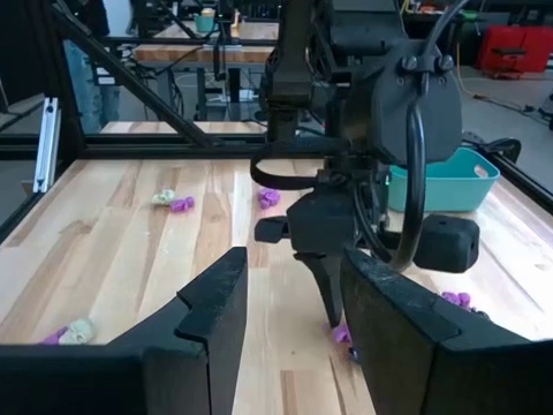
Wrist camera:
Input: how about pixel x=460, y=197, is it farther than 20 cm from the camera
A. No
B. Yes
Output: B
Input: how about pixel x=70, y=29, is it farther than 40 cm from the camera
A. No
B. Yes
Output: B
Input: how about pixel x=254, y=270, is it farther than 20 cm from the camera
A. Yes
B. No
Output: A
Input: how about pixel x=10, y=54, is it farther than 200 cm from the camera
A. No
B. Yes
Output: B
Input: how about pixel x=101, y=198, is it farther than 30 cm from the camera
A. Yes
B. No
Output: A
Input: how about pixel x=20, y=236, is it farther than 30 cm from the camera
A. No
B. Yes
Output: B
